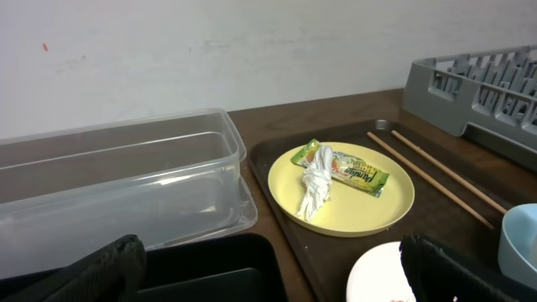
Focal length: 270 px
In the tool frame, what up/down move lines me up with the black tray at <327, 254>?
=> You'd move 14.7 cm down.
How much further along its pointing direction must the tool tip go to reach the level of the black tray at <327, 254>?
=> 13.5 cm from the fingertips.
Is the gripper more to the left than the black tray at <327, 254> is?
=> yes
